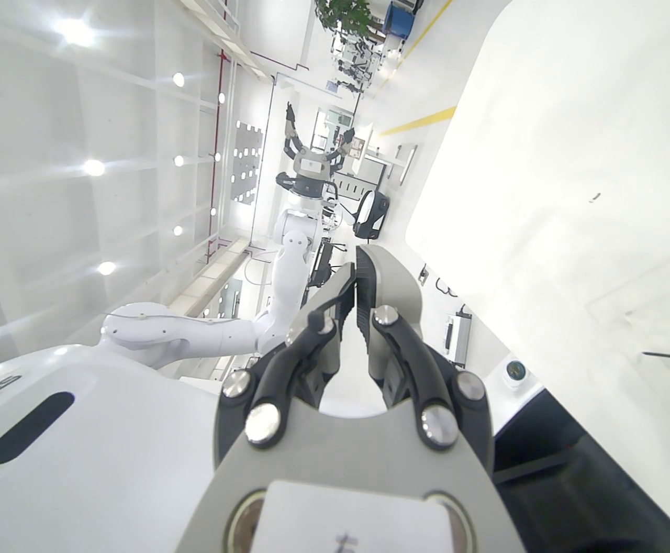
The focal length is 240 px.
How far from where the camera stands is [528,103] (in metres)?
0.390

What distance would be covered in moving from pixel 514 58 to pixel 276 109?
26.774 feet

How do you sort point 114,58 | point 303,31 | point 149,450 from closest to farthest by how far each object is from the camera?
point 149,450, point 114,58, point 303,31

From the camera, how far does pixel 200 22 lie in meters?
5.196

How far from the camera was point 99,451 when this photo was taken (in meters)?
0.249

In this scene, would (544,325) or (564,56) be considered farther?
(564,56)

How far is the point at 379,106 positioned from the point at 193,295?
6727mm

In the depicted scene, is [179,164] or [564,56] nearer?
[564,56]

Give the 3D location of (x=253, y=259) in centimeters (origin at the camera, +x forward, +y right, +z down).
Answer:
(709.0, -309.9, 3.5)

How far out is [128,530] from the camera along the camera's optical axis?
0.218 m

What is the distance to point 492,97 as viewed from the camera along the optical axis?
0.491m

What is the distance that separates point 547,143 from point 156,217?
6788mm

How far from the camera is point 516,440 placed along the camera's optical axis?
572 millimetres

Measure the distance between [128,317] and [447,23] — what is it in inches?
150.84

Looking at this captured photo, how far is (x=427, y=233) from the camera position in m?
0.603

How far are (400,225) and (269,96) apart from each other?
6.847 meters

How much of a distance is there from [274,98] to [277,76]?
0.598 meters

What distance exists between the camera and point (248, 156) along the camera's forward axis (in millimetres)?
7135

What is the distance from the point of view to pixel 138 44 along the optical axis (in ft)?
13.393

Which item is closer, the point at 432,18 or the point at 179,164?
the point at 432,18

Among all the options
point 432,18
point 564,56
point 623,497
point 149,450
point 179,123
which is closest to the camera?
point 149,450

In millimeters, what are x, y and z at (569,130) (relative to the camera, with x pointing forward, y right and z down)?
(311, 285, -170)

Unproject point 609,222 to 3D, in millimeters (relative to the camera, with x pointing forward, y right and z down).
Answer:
(246, 267, -37)
